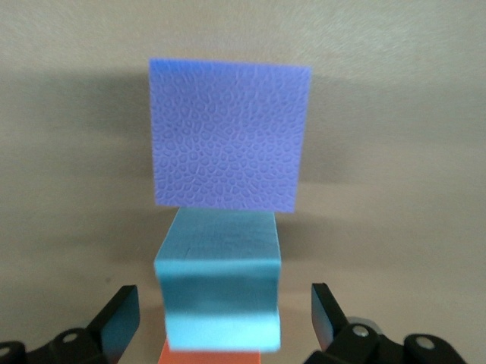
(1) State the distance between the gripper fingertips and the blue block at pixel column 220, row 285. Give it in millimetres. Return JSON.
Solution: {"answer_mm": 30}
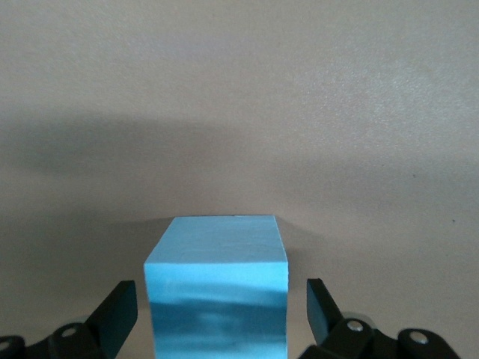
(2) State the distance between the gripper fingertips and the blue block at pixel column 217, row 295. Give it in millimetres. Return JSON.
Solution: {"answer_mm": 43}
